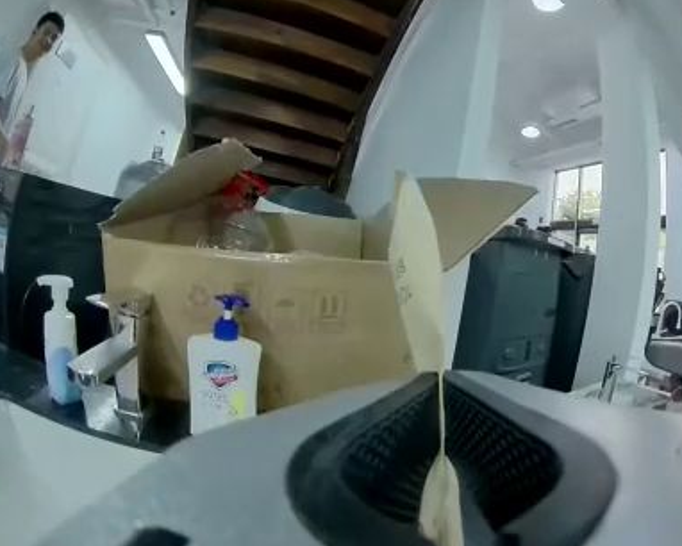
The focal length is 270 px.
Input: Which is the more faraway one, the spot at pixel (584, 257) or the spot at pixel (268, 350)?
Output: spot at pixel (584, 257)
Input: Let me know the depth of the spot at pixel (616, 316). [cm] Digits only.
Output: 73.3
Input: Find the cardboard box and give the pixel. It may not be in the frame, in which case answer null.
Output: (299, 298)
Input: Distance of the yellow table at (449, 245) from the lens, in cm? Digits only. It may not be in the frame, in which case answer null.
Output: null
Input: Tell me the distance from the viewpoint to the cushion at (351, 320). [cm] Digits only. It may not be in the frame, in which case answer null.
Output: null
